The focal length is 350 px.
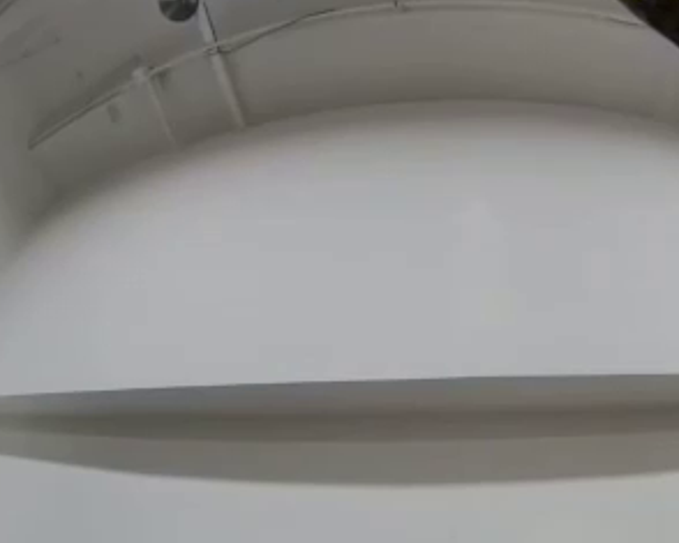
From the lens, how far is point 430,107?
65.09 inches

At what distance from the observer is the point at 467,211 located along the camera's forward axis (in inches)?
36.64

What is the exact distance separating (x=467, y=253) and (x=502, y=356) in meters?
0.309

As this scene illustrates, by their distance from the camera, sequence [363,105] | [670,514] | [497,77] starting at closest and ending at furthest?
[670,514]
[497,77]
[363,105]

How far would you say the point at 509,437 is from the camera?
583 mm

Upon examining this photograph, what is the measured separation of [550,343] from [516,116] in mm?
1268

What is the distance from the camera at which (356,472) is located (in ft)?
2.054

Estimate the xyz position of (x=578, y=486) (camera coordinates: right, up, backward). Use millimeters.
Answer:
(444, -388, -461)

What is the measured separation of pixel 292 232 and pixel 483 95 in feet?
4.080

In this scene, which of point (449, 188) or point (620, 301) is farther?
point (449, 188)

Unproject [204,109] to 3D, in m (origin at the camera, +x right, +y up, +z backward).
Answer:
(-0.731, 0.876, -1.960)

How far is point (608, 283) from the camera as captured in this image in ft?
2.070

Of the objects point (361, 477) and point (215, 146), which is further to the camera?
point (215, 146)

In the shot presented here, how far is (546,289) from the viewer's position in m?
0.657

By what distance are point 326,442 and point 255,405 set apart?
0.587 ft

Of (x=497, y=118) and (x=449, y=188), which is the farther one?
(x=497, y=118)

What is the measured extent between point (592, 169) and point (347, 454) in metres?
1.172

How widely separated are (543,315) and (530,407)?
196 millimetres

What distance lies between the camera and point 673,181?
92.1cm

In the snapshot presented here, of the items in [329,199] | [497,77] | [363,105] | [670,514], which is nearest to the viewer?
[670,514]

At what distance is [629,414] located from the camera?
52.8cm

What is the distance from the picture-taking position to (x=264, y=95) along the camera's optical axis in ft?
6.162

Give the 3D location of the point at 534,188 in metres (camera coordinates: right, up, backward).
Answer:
(0.554, 0.281, -0.968)
